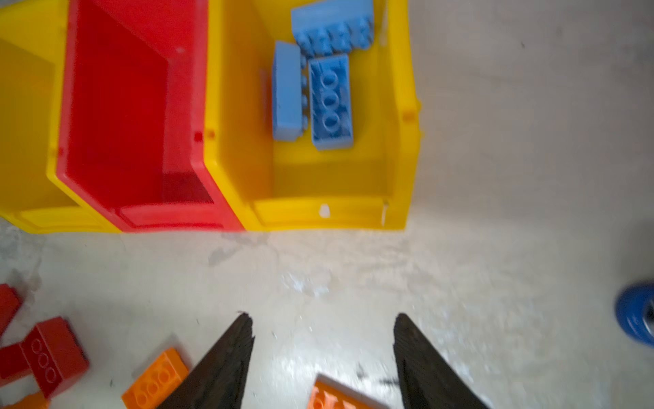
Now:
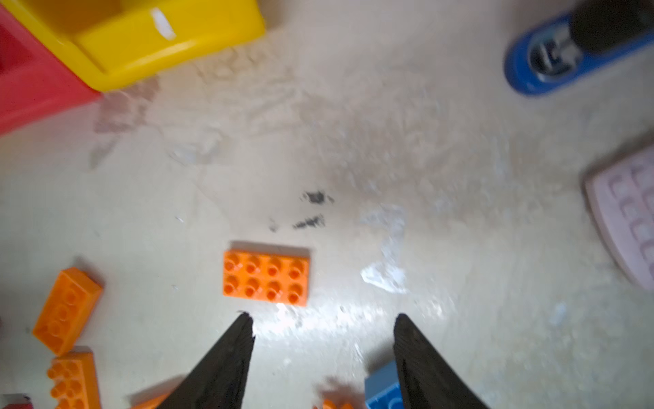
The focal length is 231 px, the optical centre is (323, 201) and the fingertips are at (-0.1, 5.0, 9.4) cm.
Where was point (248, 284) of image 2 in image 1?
out of view
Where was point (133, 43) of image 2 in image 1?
[293, 214]
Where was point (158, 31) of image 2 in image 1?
[318, 213]
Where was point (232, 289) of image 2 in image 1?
out of view
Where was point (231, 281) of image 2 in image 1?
out of view
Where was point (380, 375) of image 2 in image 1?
out of view
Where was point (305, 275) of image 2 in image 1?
out of view
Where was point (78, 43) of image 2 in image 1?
[253, 207]
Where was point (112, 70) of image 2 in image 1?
[268, 224]
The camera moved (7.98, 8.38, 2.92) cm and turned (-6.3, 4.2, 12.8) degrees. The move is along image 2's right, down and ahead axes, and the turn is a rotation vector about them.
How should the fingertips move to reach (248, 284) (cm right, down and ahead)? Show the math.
Same point in image 1: out of view, so can't triangulate
Depth ≈ 16.5 cm
Right of the camera ≈ -5.3 cm
Down from the camera ≈ 5.6 cm
Offset = (right, down, depth) - fingertips = (-5.3, 5.6, 16.5) - (-0.1, 5.0, 9.4) = (-5.2, 0.6, 7.1) cm
Is that point where the fingertips would close? no
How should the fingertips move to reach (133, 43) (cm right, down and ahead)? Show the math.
Same point in image 1: (293, 214)
Lens distortion: small
Without the rotation = (293, 214) rotated by (6.3, -4.2, -12.8) degrees = (277, 197)
Disparity in y = 197 - 43 = 154 px
Pixels from centre = 197 - 201 = -4 px
Depth = (focal length · move down - pixels from centre · move ahead) / disparity = (231 · 8.38 - (-4) · 2.92) / 154 = (1935.78 - (-11.68)) / 154 = 1947.46 / 154 = 12.6 cm
Right of the camera ≈ -10.4 cm
Down from the camera ≈ -8.1 cm
Offset = (right, down, depth) - fingertips = (-10.4, -8.1, 12.6) - (-0.1, 5.0, 9.4) = (-10.3, -13.1, 3.2) cm
Is that point where the fingertips would close? no
